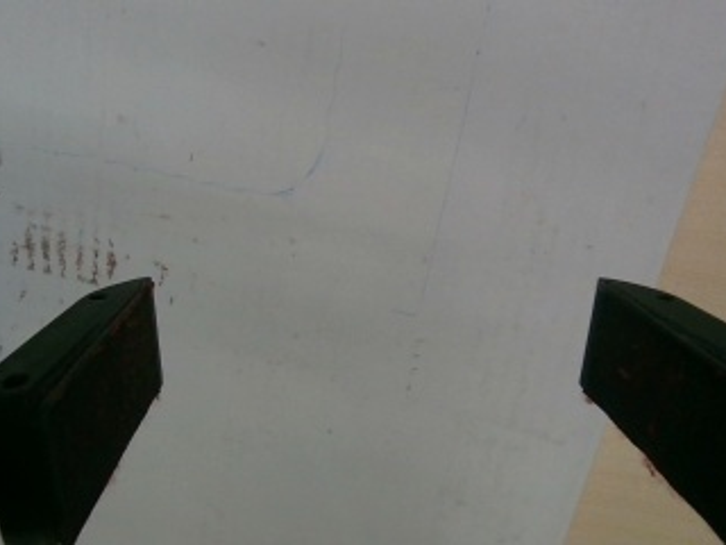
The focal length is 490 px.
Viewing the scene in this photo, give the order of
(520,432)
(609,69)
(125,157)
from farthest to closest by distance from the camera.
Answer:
(520,432), (125,157), (609,69)

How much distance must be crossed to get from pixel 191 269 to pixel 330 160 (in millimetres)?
108

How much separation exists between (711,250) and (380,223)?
18.4 cm

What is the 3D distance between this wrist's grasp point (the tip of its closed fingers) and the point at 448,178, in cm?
18.5

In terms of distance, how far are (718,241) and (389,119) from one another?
0.195 m

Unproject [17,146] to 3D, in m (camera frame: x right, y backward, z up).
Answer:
(-0.215, -0.287, 0.078)

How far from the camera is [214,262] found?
29.7cm

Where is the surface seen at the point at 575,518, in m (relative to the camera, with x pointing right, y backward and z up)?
(0.134, -0.322, -0.156)

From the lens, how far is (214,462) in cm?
32.5

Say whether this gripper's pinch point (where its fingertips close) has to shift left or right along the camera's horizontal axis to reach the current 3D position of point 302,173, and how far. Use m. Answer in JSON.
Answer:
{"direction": "left", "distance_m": 0.035}

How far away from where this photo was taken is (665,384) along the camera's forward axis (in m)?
0.077

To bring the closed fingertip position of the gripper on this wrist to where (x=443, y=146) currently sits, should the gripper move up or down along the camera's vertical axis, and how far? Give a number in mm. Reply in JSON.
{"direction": "up", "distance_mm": 78}

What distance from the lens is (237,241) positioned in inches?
11.55

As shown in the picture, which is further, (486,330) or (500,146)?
(486,330)

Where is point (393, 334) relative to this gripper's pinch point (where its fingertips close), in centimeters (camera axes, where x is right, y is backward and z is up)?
(1.8, -18.7, -2.9)

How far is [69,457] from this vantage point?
0.061 metres

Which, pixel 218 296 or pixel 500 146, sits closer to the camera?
pixel 500 146

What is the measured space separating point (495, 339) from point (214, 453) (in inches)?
7.77

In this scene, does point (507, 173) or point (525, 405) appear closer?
point (507, 173)

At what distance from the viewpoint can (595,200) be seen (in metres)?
0.279

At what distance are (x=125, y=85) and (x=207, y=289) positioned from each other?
0.426 feet

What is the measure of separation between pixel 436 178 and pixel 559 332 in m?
0.114

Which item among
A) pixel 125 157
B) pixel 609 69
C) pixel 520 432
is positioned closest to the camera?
pixel 609 69

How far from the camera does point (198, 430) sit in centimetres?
32.0

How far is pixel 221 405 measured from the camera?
0.316 m

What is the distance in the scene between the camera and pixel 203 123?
0.280m

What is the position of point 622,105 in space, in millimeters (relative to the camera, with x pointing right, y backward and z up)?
(136, -269, 88)
